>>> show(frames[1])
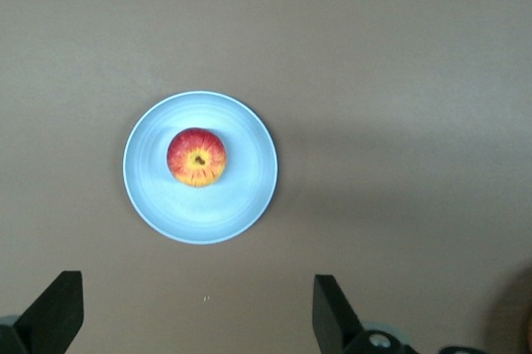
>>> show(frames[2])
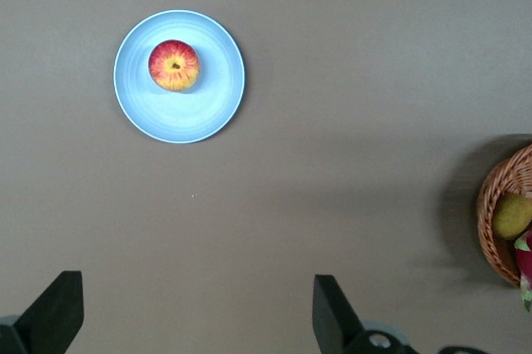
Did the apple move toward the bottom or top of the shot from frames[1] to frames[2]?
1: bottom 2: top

2: top

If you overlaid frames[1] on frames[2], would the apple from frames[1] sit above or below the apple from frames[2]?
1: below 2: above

1: below

